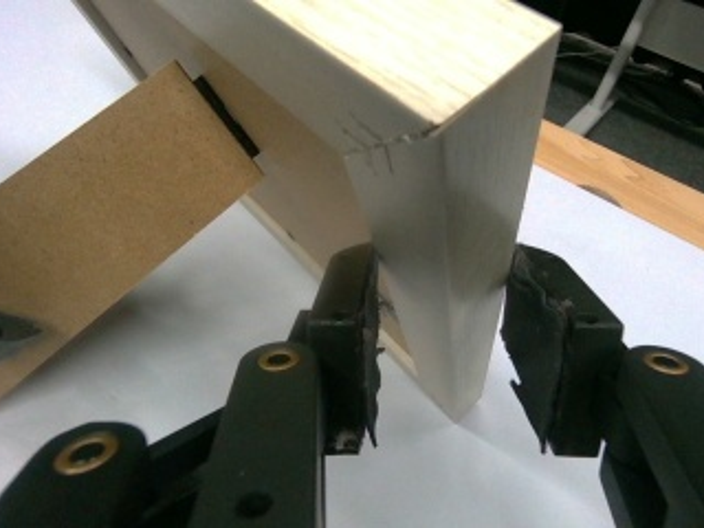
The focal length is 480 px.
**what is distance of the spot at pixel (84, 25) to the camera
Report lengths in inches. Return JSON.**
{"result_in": 16.9}

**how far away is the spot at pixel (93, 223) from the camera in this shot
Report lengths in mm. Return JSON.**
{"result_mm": 175}

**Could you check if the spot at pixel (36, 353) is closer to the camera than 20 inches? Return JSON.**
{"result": true}

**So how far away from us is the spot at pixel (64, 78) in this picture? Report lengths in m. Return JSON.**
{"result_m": 0.377}

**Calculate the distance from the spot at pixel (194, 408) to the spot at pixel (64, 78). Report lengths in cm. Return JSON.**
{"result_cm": 29.5}

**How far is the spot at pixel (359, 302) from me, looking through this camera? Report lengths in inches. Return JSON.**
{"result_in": 3.1}

